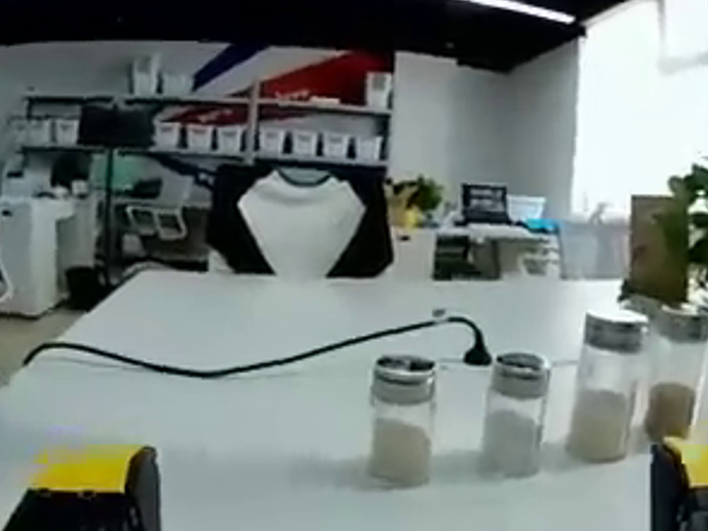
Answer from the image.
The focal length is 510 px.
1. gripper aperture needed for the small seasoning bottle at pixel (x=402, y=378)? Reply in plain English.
I'd estimate 4.1 cm.
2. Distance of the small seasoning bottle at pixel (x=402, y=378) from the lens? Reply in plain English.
It's about 32.5 cm away.
